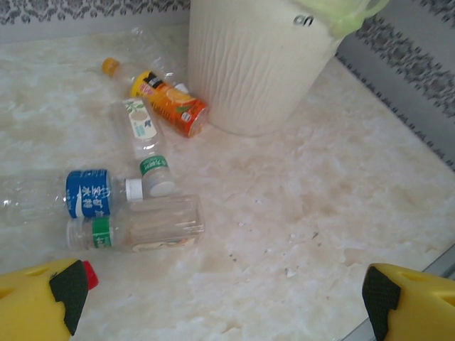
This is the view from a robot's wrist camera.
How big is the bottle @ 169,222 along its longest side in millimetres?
160 mm
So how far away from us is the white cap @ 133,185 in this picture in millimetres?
369 mm
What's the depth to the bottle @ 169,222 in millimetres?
349 mm
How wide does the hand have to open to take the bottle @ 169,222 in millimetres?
61 mm
